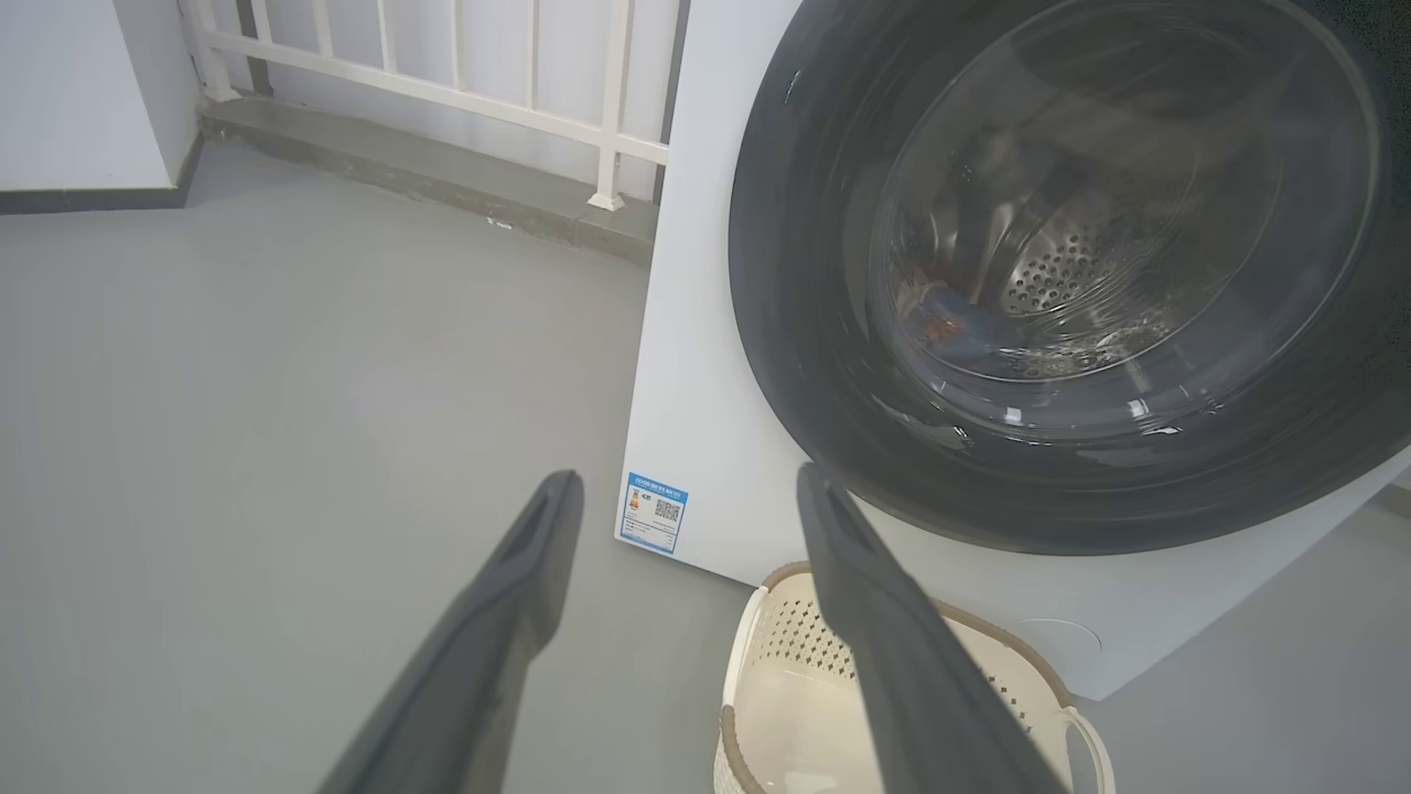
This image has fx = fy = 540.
1. What depth would a depth sensor at the camera report for the basket at (x=796, y=737)?
approximately 0.480 meters
2. Tell me how far into the scene the white railing at (x=604, y=136) sits, measured from the camera.
approximately 1.080 meters
3. Give me the width of the blue label sticker at (x=654, y=503), please.
approximately 0.062 meters
4. What's the distance between the blue label sticker at (x=654, y=503) and the white railing at (x=604, y=136)?
approximately 0.834 meters
